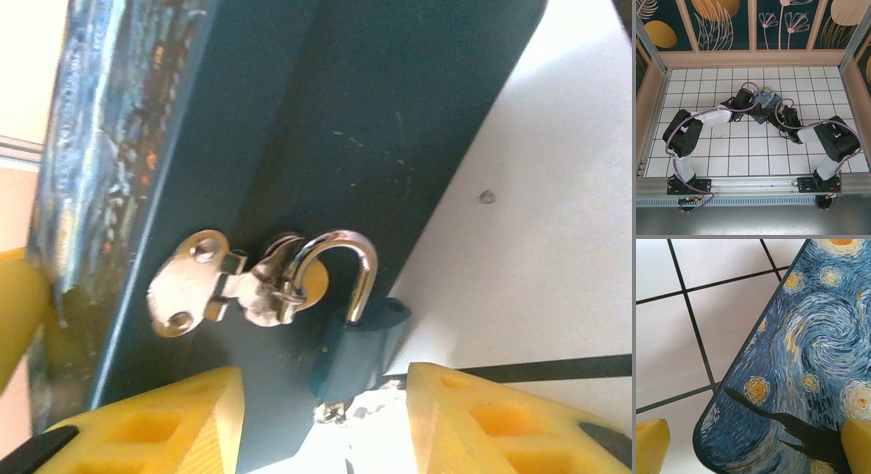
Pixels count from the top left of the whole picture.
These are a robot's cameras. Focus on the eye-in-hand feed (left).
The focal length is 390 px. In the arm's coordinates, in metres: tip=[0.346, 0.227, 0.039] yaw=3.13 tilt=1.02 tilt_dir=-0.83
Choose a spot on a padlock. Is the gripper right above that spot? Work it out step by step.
Padlock: at (361, 340)
Where the gripper would land: (370, 377)
Error right in the picture: about 0.003 m
Error up in the picture: about 0.010 m
Picture right, in the arm's axes = (cos(yaw), sin(yaw)) = (cos(3.13), sin(3.13)) = (-1.000, 0.012)
Picture up, in the arm's axes = (-sin(yaw), cos(yaw)) = (-0.012, -1.000)
Move = error right * picture right + error up * picture up = 0.003 * (-1.000, 0.012) + 0.010 * (-0.012, -1.000) = (-0.003, -0.010) m
Goal = tip + move = (0.346, 0.227) + (-0.003, -0.010) = (0.343, 0.217) m
Length of the move = sqrt((-0.003)^2 + (-0.010)^2) = 0.010 m
Lined up (within 0.02 m)? 0.010 < 0.02, so yes
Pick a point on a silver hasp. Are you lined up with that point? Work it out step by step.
Silver hasp: at (199, 282)
Where the gripper would land: (370, 377)
Error right in the picture: about 0.005 m (measured in the arm's xy plane; from this camera angle, the point appears left of the landing spot)
Error up in the picture: about 0.022 m
Picture right, in the arm's axes = (cos(yaw), sin(yaw)) = (cos(3.13), sin(3.13)) = (-1.000, 0.012)
Picture up, in the arm's axes = (-sin(yaw), cos(yaw)) = (-0.012, -1.000)
Move = error right * picture right + error up * picture up = 0.005 * (-1.000, 0.012) + 0.022 * (-0.012, -1.000) = (-0.005, -0.022) m
Goal = tip + move = (0.346, 0.227) + (-0.005, -0.022) = (0.341, 0.205) m
Length of the move = sqrt((-0.005)^2 + (-0.022)^2) = 0.023 m
Lined up (within 0.02 m)? 0.023 >= 0.02, so no
